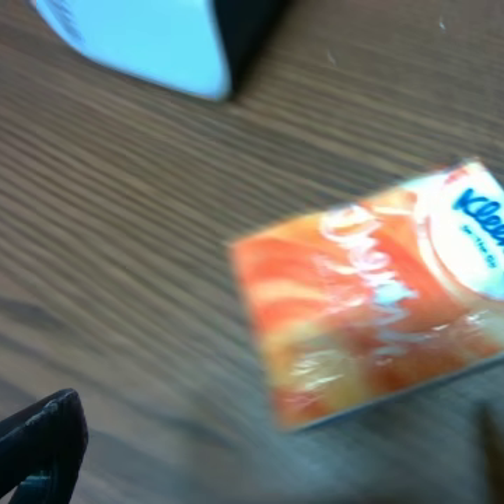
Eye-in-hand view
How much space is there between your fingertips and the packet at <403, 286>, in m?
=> Distance is 0.038 m.
